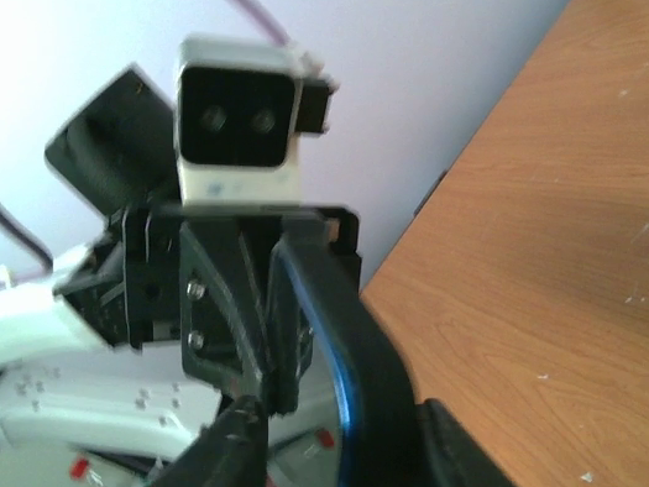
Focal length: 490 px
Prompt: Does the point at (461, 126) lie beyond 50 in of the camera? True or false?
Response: false

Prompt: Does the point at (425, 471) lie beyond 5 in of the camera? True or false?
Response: false

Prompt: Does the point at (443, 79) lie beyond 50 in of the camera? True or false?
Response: false

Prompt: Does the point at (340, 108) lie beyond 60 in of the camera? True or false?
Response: false

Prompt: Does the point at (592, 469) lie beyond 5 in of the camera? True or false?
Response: true

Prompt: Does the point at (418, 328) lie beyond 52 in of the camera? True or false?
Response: false

